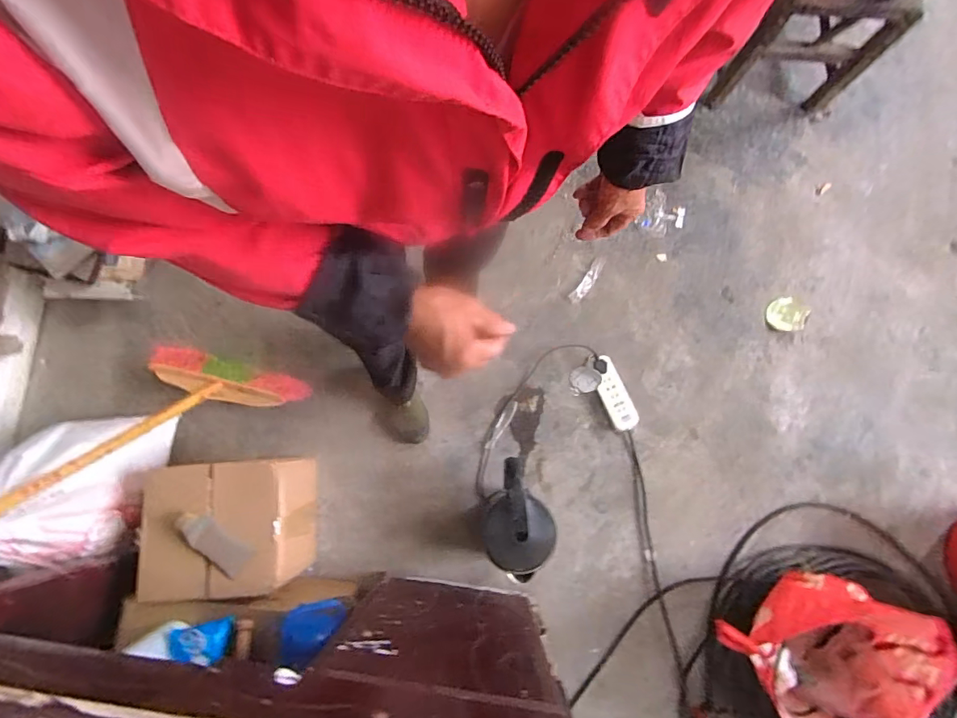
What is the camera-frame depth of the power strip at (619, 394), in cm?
113.1
